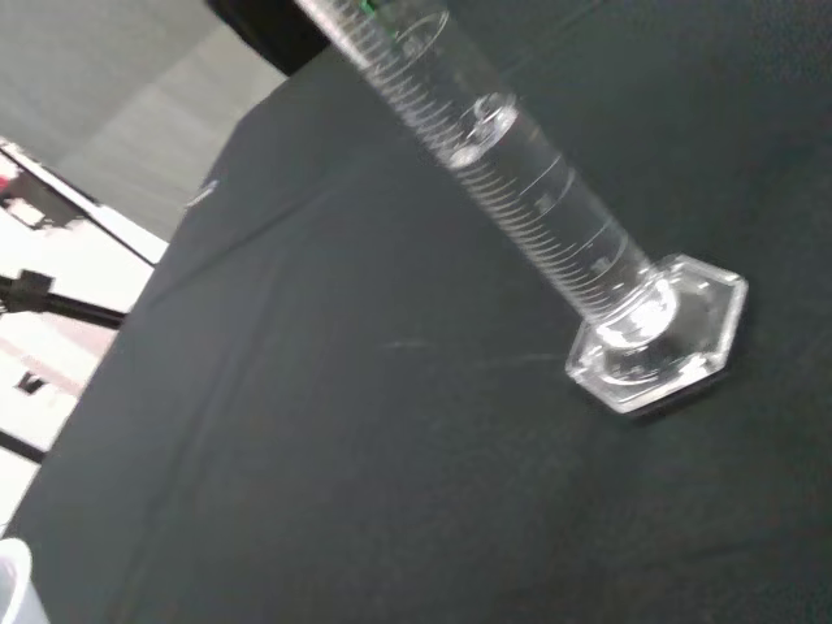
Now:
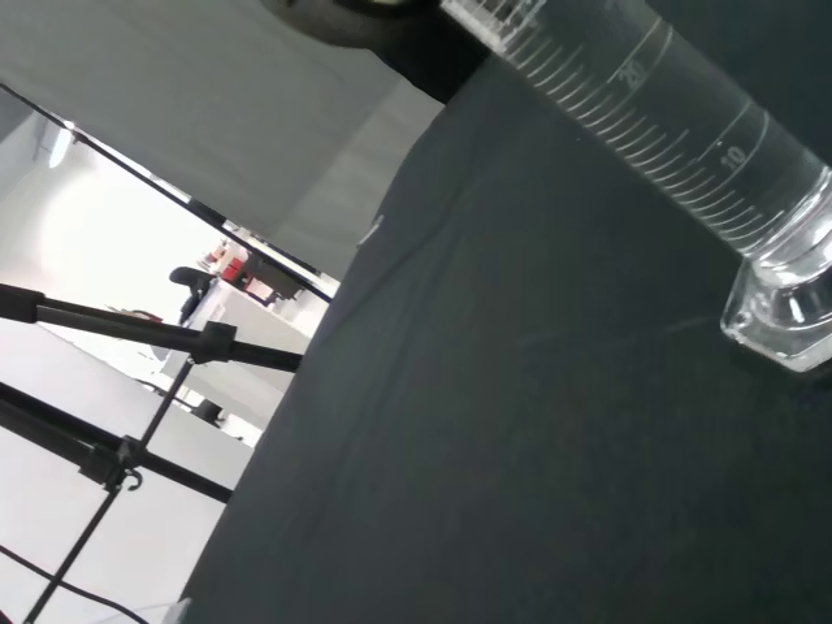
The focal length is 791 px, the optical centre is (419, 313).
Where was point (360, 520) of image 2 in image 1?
[220, 491]
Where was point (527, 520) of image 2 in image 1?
[398, 504]
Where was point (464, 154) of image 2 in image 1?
[313, 141]
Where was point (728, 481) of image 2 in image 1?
[567, 487]
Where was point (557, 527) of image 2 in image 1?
[426, 511]
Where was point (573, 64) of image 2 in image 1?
[506, 185]
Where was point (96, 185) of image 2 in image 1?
out of view
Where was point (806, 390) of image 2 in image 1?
[627, 425]
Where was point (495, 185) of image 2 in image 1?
[351, 185]
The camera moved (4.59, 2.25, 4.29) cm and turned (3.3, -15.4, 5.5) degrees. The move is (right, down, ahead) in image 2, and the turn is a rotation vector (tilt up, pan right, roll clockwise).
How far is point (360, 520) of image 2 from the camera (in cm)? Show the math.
In image 1: (220, 491)
Lens distortion: small
Without the rotation = (220, 491) rotated by (-3.3, 15.4, -5.5) degrees = (455, 542)
Disparity in x = 455 - 360 = 95 px
Pixels from centre = 455 - 419 = 36 px
Depth = (focal length * move right - pixels from centre * move ahead) / disparity = (791 * 4.59 - 36 * 4.29) / 95 = (3630.69 - 154.44) / 95 = 3476.25 / 95 = 36.6 cm
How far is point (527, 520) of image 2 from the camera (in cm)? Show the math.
In image 1: (398, 504)
Lens distortion: small
Without the rotation = (398, 504) rotated by (-3.3, 15.4, -5.5) degrees = (638, 551)
Disparity in x = 638 - 527 = 111 px
Pixels from centre = 638 - 419 = 219 px
Depth = (focal length * move right - pixels from centre * move ahead) / disparity = (791 * 4.59 - 219 * 4.29) / 111 = (3630.69 - 939.51) / 111 = 2691.18 / 111 = 24.2 cm
